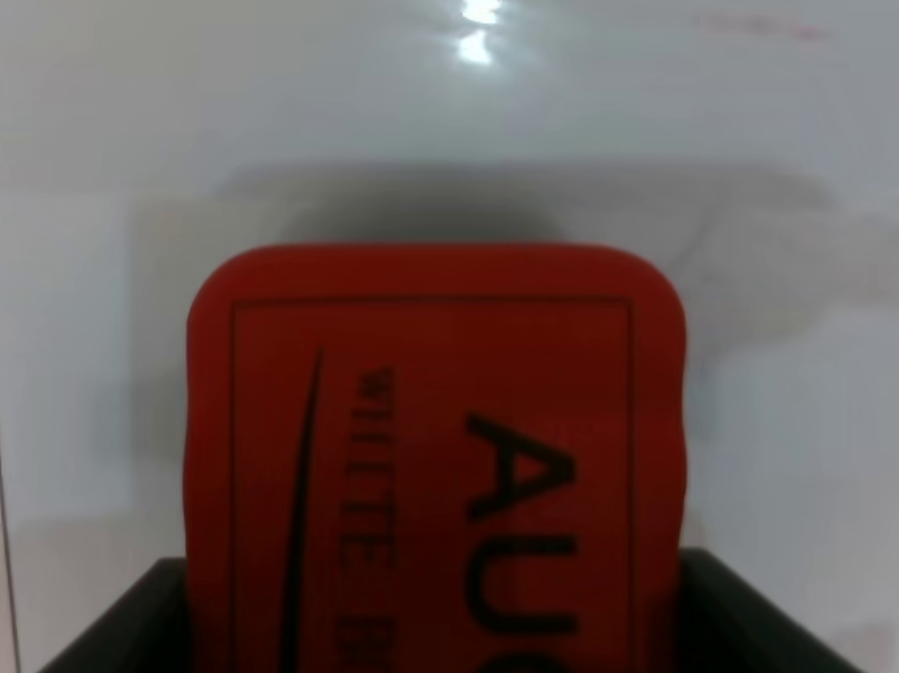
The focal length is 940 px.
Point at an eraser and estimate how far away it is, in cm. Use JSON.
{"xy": [432, 475], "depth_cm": 9.9}
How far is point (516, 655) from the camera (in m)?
0.098
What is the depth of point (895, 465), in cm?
14.3
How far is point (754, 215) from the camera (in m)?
0.133
